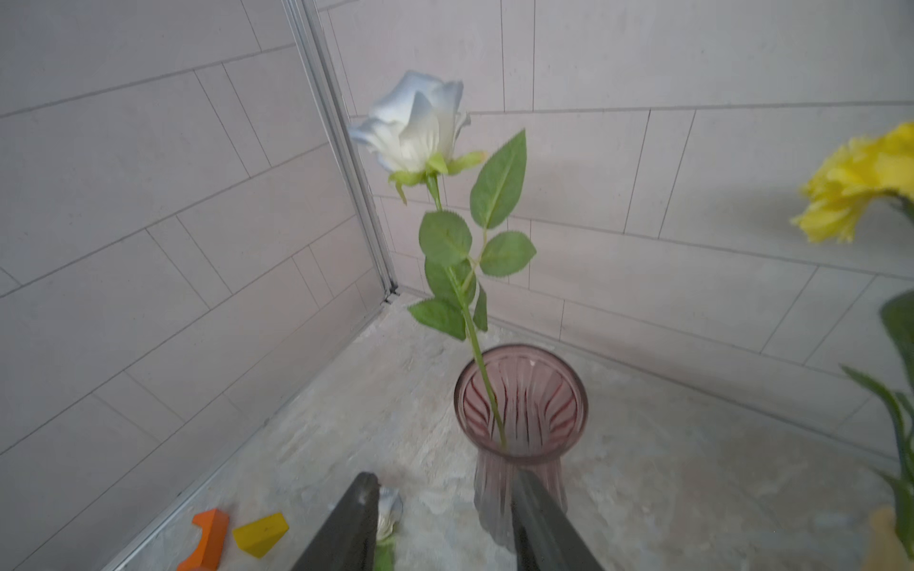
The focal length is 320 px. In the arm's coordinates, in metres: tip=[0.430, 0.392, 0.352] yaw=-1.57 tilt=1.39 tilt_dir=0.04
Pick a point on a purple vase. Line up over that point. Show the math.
Purple vase: pixel (538, 387)
Going straight down, the gripper lands: below the image
Offset right in the image ≈ 0.051 m
Offset up in the image ≈ 0.128 m
Image right, in the arm's axes = (cos(yaw), sin(yaw)) = (cos(-1.57), sin(-1.57)) = (0.001, -1.000)
Image up, in the arm's axes = (-sin(yaw), cos(yaw)) = (1.000, 0.001)
Move = offset right * image right + offset up * image up = 0.051 * (0.001, -1.000) + 0.128 * (1.000, 0.001) = (0.128, -0.051) m
Target = tip + move = (0.430, 0.392) + (0.128, -0.051) = (0.558, 0.341) m
Distance to move = sqrt(0.128^2 + (-0.051)^2) = 0.138 m
Lined up already (within 0.02 m)? 0.138 >= 0.02, so no
